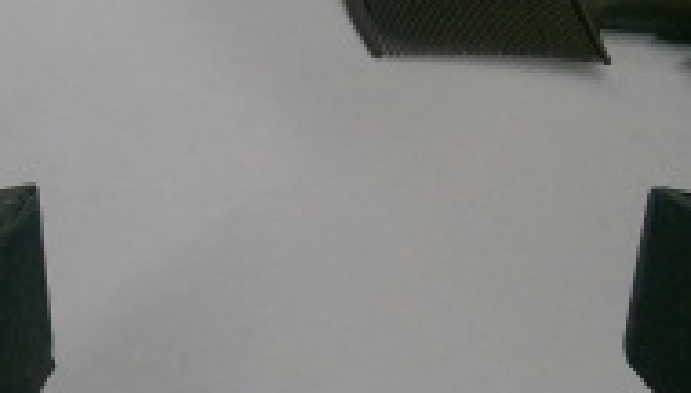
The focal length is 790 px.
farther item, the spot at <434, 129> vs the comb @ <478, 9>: the comb @ <478, 9>
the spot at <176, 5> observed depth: 10in
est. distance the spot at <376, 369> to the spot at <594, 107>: 6in
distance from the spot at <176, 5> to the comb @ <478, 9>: 5in
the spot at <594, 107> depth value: 12in
